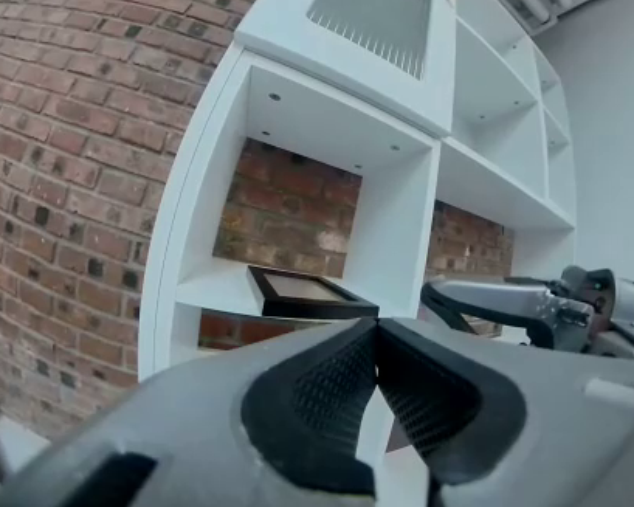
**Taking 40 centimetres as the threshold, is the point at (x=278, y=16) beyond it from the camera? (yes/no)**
No

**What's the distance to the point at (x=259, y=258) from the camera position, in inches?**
20.7 inches

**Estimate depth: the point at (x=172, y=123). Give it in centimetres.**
44.1 centimetres

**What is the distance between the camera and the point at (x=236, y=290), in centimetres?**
25.0 centimetres

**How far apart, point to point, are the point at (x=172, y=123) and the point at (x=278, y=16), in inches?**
14.7 inches

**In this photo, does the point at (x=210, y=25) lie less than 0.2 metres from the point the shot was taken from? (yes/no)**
No

